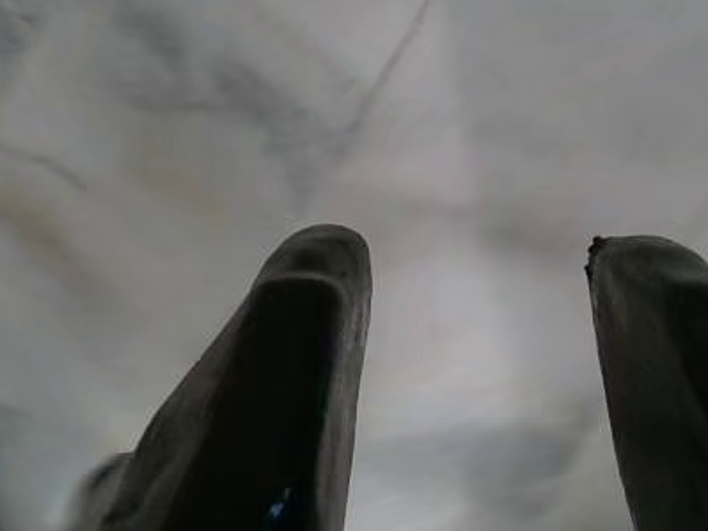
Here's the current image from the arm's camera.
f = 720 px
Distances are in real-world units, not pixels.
Euclidean the point at (545, 171)–the point at (114, 55): 16.0 inches
distance camera to the point at (675, 325): 2.6 inches
camera range to the point at (259, 279): 3.2 inches
the point at (139, 96) camera distance: 25.7 inches
the point at (533, 116) range from camera: 25.3 inches
the point at (259, 279) / the point at (675, 325) distance: 1.8 inches
real distance the point at (139, 96) to the point at (400, 164): 9.5 inches
the point at (545, 171) camera range: 25.6 inches
